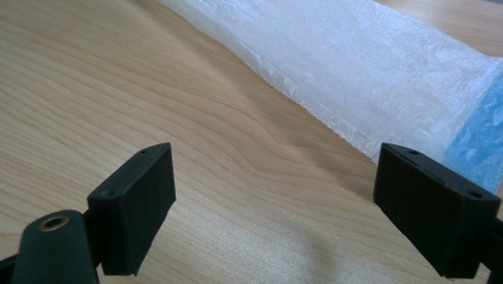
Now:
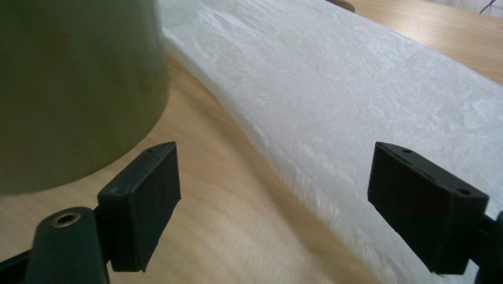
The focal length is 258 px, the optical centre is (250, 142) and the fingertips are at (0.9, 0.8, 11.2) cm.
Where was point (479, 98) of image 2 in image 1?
[442, 50]
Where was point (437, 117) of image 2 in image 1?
[404, 60]
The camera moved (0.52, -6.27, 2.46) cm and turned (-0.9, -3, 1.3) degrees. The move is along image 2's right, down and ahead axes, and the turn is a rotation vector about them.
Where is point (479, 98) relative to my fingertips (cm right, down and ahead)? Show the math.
Match in image 1: (442, 50)
Lens distortion: small
Corrected for the turn = (442, 50) rotated by (0.9, 3, -1.3) degrees = (463, 37)
Disparity in y = 37 - 98 = -61 px
Pixels from centre = 37 - 142 = -105 px
Depth = (focal length * move down - pixels from centre * move ahead) / disparity = (258 * (-6.27) - (-105) * 2.46) / (-61) = (-1617.66 - (-258.3)) / (-61) = -1359.36 / (-61) = 22.3 cm
Right of the camera ~ 20.0 cm
Down from the camera ~ -3.8 cm
From the fingertips = (right, down, depth) - fingertips = (20.0, -3.8, 22.3) - (0.9, 0.8, 11.2) = (19.1, -4.6, 11.1) cm
Between the fingers? no
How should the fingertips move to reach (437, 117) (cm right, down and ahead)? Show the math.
Match in image 1: (404, 60)
Lens distortion: small
Corrected for the turn = (404, 60) rotated by (0.9, 3, -1.3) degrees = (422, 49)
Disparity in y = 49 - 117 = -68 px
Pixels from centre = 49 - 142 = -93 px
Depth = (focal length * move down - pixels from centre * move ahead) / disparity = (258 * (-6.27) - (-93) * 2.46) / (-68) = (-1617.66 - (-228.78)) / (-68) = -1388.88 / (-68) = 20.4 cm
Right of the camera = (x - centre x) * depth / focal length = (437 - 250) * 20.4 / 258 = 14.8 cm
Down from the camera = (y - centre y) * depth / focal length = (117 - 142) * 20.4 / 258 = -2.0 cm
From the fingertips = (right, down, depth) - fingertips = (14.8, -2.0, 20.4) - (0.9, 0.8, 11.2) = (13.9, -2.8, 9.2) cm
Between the fingers? no
